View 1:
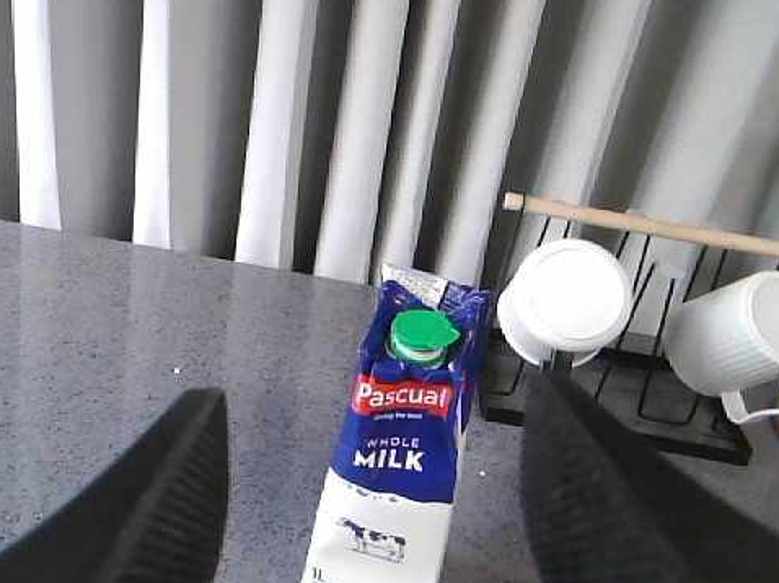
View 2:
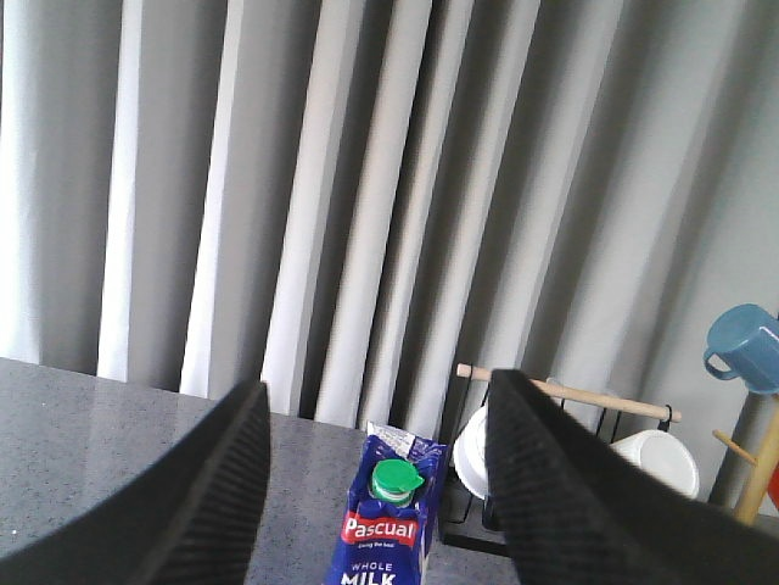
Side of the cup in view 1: right.
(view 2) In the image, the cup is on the right.
